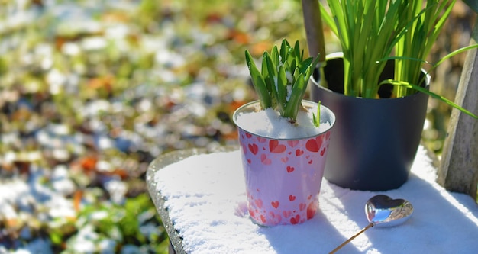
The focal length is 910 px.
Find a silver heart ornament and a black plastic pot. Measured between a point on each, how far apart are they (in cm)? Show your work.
Silver heart ornament: pixel (387, 210), depth ≈ 97.7 cm
Black plastic pot: pixel (370, 133), depth ≈ 100.9 cm
Offset across the image ≈ 8.5 cm
Depth offset = 100.9 - 97.7 = 3.2 cm
Straight-line distance = √(offset across the image² + depth offset²) = √(8.5² + 3.2²) = 9.1 cm
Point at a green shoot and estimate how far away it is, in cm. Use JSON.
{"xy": [282, 78], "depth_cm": 93.2}
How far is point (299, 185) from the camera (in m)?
0.962
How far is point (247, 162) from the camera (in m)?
0.965
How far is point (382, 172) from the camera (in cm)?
103.5
